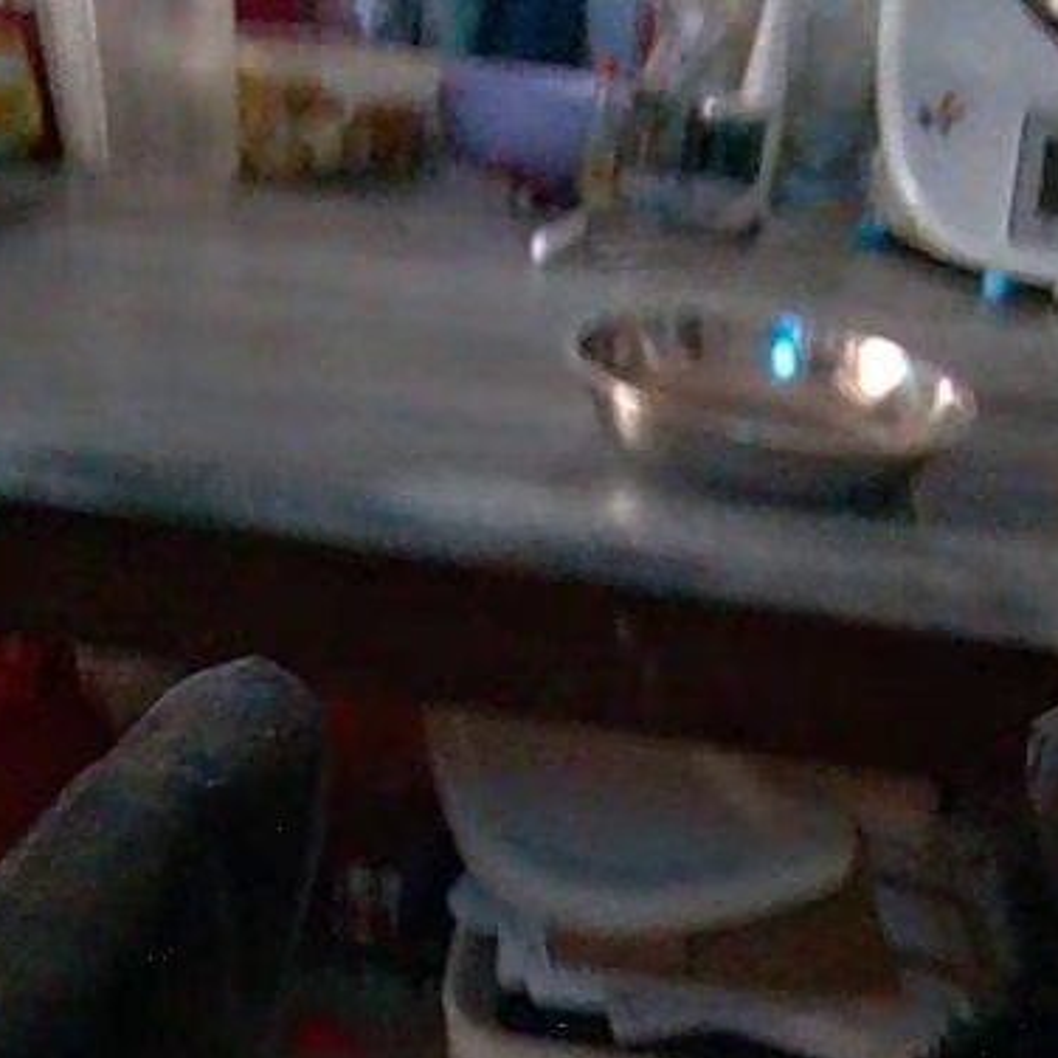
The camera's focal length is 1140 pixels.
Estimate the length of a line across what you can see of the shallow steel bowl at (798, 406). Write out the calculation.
Real span ~ 12.3 cm
Edge pixels: (588, 385), (972, 424)
Span in the image = sqrt((972 - 588)**2 + (424 - 385)**2) = 386 px
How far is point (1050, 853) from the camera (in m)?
0.097
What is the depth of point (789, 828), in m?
0.844
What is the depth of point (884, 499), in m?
0.366
